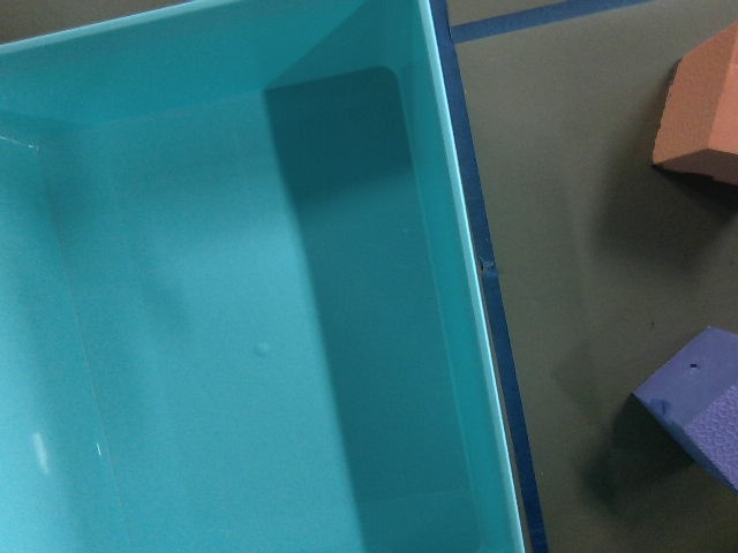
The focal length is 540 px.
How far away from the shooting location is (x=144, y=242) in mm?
326

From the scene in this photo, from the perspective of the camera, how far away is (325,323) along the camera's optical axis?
1.068 ft

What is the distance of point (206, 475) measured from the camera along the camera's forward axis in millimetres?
338

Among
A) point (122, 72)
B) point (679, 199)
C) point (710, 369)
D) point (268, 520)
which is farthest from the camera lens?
point (268, 520)

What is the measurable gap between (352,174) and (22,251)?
192 millimetres

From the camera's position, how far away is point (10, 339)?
288mm

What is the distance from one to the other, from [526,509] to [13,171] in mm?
364

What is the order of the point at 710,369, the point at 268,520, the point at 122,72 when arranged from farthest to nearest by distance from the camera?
the point at 268,520 > the point at 710,369 > the point at 122,72

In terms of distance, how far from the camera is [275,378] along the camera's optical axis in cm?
33.0

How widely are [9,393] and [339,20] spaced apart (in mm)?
254

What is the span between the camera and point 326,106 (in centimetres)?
31.3

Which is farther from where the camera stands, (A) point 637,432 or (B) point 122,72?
(A) point 637,432

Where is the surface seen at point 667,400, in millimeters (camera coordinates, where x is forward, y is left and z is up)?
(295, -164, -67)

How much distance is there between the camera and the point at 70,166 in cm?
32.3

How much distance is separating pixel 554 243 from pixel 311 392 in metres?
0.171

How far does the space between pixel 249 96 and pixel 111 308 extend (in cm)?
15.5

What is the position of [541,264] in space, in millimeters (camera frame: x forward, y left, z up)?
(318, -102, 9)

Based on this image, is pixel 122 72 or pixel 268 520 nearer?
pixel 122 72

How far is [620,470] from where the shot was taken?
0.327 meters

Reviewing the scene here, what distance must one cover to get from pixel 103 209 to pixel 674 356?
35.4 cm

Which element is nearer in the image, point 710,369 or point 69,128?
point 710,369

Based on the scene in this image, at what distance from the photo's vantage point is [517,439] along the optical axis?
329 millimetres

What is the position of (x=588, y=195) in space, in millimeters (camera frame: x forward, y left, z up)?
(312, -128, 49)
